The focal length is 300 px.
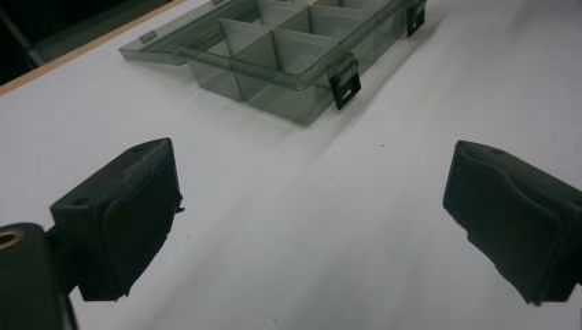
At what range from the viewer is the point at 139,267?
7.7cm

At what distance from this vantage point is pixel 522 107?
19.0 centimetres

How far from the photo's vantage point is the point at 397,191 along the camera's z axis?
6.39 inches

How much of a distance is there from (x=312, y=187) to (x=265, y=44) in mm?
124

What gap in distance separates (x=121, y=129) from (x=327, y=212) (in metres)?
0.191

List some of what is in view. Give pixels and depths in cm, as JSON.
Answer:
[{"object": "box", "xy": [288, 62], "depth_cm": 24.0}]

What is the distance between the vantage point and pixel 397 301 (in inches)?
4.92

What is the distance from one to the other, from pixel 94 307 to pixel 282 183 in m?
0.113

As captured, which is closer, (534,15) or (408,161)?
(408,161)

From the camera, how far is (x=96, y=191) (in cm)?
6.9

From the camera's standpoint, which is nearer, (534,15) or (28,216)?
(28,216)

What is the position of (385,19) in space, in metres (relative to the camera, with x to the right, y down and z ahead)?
(0.073, -0.113, 0.231)

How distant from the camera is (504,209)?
0.068m

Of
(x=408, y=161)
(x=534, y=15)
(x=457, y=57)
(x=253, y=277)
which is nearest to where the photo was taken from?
(x=253, y=277)

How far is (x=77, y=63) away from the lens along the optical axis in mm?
360

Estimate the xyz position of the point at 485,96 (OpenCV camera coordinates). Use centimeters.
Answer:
(13.3, -4.7, 20.3)

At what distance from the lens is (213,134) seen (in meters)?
0.223

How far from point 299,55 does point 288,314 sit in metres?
0.180
